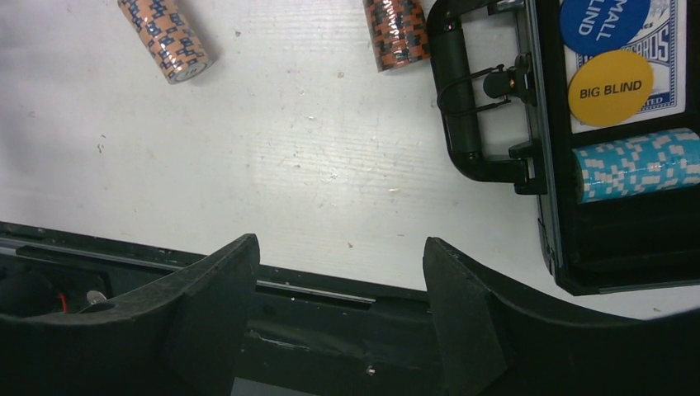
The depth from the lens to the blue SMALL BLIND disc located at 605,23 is 217 mm.
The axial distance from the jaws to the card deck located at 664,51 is 129 mm.
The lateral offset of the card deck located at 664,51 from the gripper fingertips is 201 mm right.
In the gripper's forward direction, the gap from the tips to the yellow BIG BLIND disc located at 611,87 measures 118 mm.
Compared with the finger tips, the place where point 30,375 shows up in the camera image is lower.
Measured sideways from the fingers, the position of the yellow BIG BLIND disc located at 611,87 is 173 mm right.
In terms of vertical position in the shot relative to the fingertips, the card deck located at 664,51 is further up.
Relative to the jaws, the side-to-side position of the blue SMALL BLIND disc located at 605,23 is 162 mm right.
